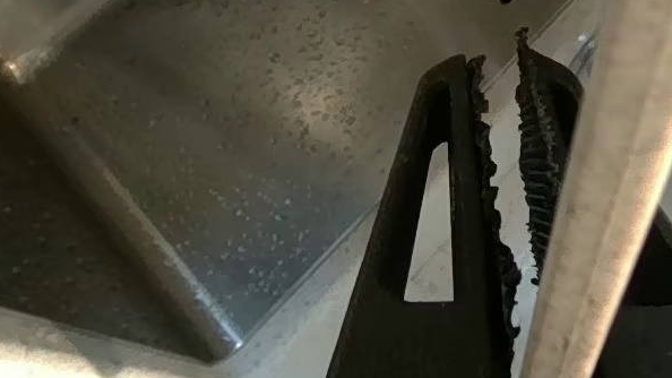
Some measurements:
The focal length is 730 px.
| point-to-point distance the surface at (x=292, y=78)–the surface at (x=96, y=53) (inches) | 4.4 |
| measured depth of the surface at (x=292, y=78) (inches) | 15.4 |
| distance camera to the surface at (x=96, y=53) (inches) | 16.4 |
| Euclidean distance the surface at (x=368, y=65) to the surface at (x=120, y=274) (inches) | 6.2 |
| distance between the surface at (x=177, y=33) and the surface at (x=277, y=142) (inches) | 3.5 |
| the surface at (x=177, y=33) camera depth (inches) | 16.2 |
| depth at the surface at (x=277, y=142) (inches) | 15.1 |
